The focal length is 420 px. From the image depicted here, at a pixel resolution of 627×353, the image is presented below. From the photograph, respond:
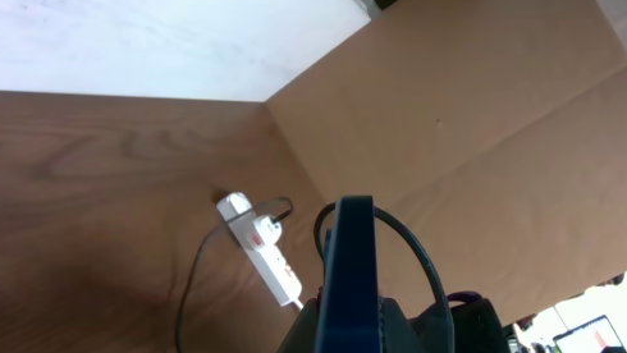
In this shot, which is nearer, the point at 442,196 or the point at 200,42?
the point at 200,42

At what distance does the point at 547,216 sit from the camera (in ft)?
2.96

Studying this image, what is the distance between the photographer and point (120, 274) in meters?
0.49

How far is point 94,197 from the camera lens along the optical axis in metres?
0.52

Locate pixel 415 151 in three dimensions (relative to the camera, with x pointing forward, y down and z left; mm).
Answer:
(992, -61, -248)

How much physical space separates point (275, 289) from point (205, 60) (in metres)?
0.40

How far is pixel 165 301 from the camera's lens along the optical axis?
51.8 cm

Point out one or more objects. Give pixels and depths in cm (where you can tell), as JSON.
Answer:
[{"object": "socket", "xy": [261, 246], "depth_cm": 67.6}, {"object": "phone", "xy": [351, 279]}]

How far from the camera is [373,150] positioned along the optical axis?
1.03m

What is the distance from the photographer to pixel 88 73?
55.8 cm

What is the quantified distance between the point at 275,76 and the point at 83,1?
570 millimetres

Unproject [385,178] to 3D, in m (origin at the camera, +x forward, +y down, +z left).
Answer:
(1.031, 0.005, -0.183)

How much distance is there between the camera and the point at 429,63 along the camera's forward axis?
94.7cm

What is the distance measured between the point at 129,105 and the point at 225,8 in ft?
0.71

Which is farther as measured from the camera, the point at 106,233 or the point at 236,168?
the point at 236,168

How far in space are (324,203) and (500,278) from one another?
0.47 meters

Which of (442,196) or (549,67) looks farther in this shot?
(442,196)

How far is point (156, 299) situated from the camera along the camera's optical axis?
509 mm
